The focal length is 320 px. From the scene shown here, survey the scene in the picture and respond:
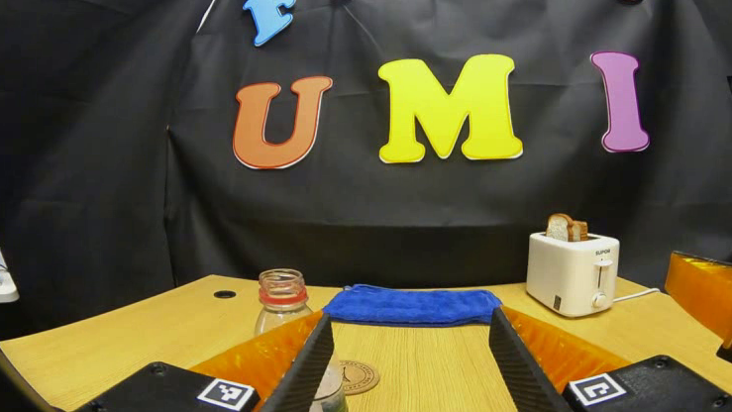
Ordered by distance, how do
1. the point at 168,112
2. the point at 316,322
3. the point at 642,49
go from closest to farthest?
the point at 316,322 → the point at 642,49 → the point at 168,112

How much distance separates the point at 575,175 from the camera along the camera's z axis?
0.628 m

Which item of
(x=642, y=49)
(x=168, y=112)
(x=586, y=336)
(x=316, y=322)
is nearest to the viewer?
(x=316, y=322)

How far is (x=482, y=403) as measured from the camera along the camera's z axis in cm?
26.6

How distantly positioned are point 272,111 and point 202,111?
0.272 metres

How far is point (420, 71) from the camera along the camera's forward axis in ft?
2.361

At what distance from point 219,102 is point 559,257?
102.1cm

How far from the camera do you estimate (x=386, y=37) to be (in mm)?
754

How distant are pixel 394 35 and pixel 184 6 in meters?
0.844

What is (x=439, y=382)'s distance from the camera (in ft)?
1.067

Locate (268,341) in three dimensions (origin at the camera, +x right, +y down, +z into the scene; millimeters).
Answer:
(-43, 66, 121)

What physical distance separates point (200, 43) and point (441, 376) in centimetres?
128.4

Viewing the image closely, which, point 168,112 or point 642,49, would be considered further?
point 168,112

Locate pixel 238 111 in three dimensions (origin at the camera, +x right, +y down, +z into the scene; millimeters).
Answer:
(-401, -317, 878)

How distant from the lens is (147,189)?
0.819 m

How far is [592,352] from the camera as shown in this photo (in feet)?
0.274

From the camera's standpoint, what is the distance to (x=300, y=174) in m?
0.806

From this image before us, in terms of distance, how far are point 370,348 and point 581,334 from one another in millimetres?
330

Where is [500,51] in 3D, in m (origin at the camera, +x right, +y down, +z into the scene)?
(0.335, -0.454, 0.669)

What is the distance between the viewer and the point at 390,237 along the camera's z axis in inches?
28.84

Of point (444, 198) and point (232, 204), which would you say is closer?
point (444, 198)

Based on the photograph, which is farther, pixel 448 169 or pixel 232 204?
pixel 232 204

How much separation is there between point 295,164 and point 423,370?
63.8cm
